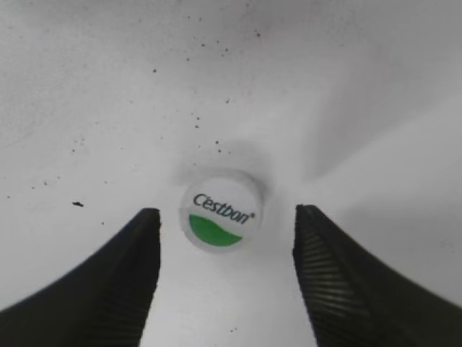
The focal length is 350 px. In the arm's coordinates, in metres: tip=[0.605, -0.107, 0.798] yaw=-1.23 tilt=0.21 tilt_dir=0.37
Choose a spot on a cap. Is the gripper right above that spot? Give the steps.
Cap: at (220, 210)
Where the gripper would land: (228, 223)
Gap right in the image ≈ -0.003 m
Gap up in the image ≈ 0.004 m
Image right, in the arm's axes = (cos(yaw), sin(yaw)) = (cos(-1.23), sin(-1.23)) = (0.334, -0.942)
Image up, in the arm's axes = (-sin(yaw), cos(yaw)) = (0.942, 0.334)
Move = gap right × image right + gap up × image up = -0.003 × (0.334, -0.942) + 0.004 × (0.942, 0.334) = (0.003, 0.004) m
Goal = tip + move = (0.605, -0.107) + (0.003, 0.004) = (0.608, -0.103) m
Length of the move = √(0.003² + 0.004²) = 0.005 m
Lined up (within 0.02 m)? 0.005 < 0.02, so yes
